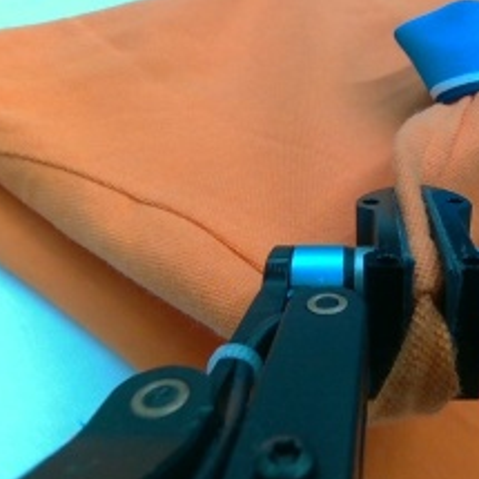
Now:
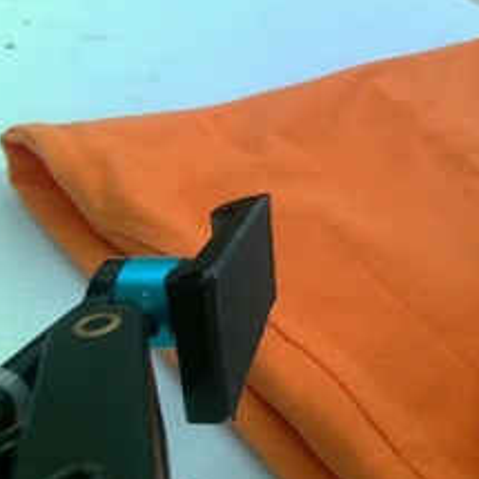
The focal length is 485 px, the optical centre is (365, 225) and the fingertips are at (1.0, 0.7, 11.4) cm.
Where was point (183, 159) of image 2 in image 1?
[45, 65]
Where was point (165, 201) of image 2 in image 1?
[4, 103]
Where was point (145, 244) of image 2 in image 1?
out of view
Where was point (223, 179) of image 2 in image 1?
[87, 77]
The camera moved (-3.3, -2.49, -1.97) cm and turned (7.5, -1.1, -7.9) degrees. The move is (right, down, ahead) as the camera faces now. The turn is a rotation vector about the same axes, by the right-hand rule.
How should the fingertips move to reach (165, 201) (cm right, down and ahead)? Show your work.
In image 1: (4, 103)
Lens distortion: small
Without the rotation = (4, 103) rotated by (-7.5, 1.1, 7.9) degrees = (44, 124)
Disparity in x = 44 − 165 = -121 px
Pixels from centre = 44 − 365 = -321 px
Depth = (focal length × move right − pixels from centre × move ahead) ÷ disparity = (485 × (-3.3) − (-321) × (-1.97)) ÷ (-121) = (-1600.5 − 632.37) ÷ (-121) = -2232.87 ÷ (-121) = 18.5 cm
Right of the camera = (x − centre x) × depth ÷ focal length = (165 − 365) × 18.5 ÷ 485 = -7.6 cm
Down from the camera = (y − centre y) × depth ÷ focal length = (201 − 225) × 18.5 ÷ 485 = -0.9 cm
Offset = (right, down, depth) − fingertips = (-7.6, -0.9, 18.5) − (1.0, 0.7, 11.4) = (-8.6, -1.6, 7.1) cm
Would closing now pinch that exact spot? no
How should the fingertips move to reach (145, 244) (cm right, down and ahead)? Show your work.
In image 1: out of view, so can't triangulate
Depth ≈ 16.9 cm
Right of the camera = (x − centre x) × depth ÷ focal length = (145 − 365) × 16.9 ÷ 485 = -7.7 cm
Down from the camera = (y − centre y) × depth ÷ focal length = (244 − 225) × 16.9 ÷ 485 = 0.7 cm
Offset = (right, down, depth) − fingertips = (-7.7, 0.7, 16.9) − (1.0, 0.7, 11.4) = (-8.7, 0.0, 5.5) cm
Would closing now pinch that exact spot? no
